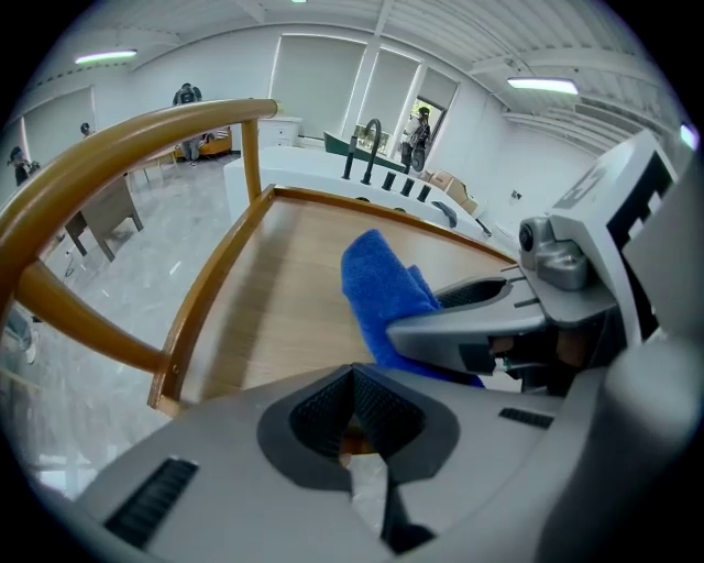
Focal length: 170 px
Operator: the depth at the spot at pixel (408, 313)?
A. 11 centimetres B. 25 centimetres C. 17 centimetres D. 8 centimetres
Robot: A. 11 centimetres
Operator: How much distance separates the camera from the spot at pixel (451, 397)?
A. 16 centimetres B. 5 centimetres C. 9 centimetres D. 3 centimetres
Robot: B. 5 centimetres
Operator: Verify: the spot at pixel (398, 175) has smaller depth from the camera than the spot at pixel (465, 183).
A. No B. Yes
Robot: B. Yes
